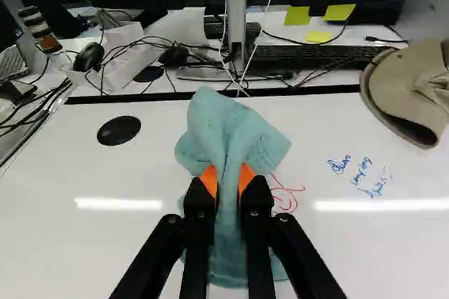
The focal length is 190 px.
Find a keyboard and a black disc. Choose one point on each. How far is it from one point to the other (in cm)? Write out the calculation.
Keyboard: at (274, 58), depth ≈ 49.4 cm
Black disc: at (121, 129), depth ≈ 39.5 cm
Gap across the image ≈ 39.6 cm
Depth gap = 49.4 − 39.5 = 9.9 cm
Straight-line distance = √(gap across the image² + depth gap²) = √(39.6² + 9.9²) = 40.8 cm
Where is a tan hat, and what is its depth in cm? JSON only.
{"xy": [410, 91], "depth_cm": 40.5}
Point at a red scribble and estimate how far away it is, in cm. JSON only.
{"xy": [287, 199], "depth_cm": 28.4}
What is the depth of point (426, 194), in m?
0.277
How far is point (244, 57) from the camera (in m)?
0.480
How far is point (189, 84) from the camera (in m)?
0.494
